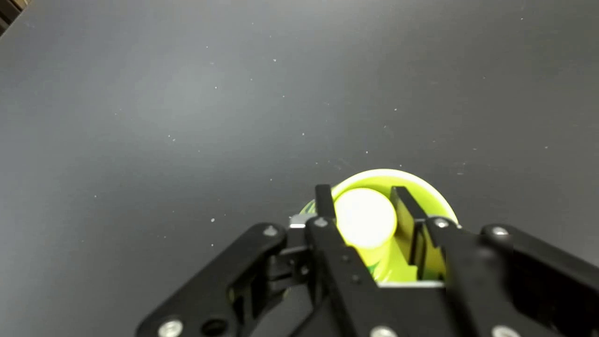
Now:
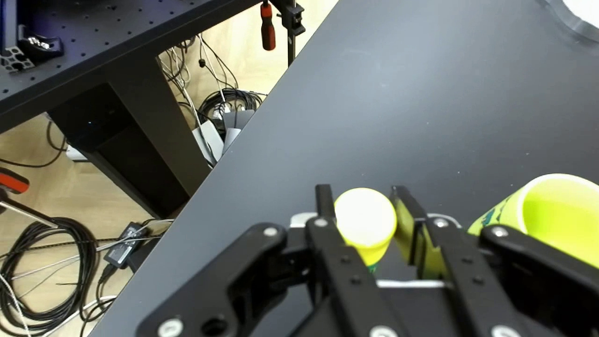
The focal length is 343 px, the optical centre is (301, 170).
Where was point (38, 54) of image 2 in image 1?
out of view
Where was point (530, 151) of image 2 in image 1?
[398, 107]
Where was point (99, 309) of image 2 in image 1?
out of view
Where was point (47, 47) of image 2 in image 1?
out of view
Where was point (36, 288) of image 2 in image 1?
out of view
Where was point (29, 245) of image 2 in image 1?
out of view
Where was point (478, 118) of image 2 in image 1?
[343, 58]
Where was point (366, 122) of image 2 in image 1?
[185, 55]
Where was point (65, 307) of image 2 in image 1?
out of view
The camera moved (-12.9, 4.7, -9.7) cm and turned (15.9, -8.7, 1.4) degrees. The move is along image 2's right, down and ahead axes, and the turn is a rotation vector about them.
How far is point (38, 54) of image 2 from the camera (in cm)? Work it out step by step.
Match in image 1: out of view, so can't triangulate
Estimated depth: about 39.9 cm
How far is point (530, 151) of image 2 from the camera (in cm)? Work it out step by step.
Match in image 1: (398, 107)
Lens distortion: small
With the camera's turn undone = (398, 107) rotated by (-15.9, 8.7, -1.4) degrees = (455, 199)
Shift in x = 455 - 530 = -75 px
Pixels from centre = 455 - 301 = 154 px
Depth = (focal length * move right - pixels from centre * move ahead) / shift = (343 * (-12.9) - 154 * (-9.7)) / (-75) = (-4424.7 - (-1493.8)) / (-75) = -2930.9 / (-75) = 39.1 cm
